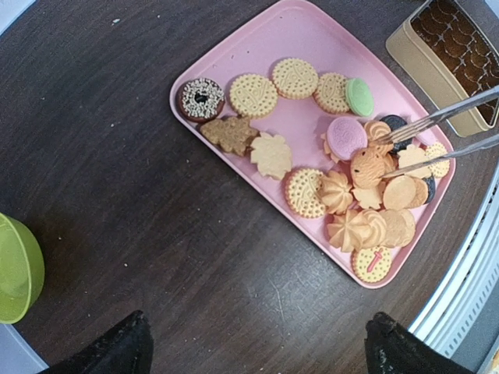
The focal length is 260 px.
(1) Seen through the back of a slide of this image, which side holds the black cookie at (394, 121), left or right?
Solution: left
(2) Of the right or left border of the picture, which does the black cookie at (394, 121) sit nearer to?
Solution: right
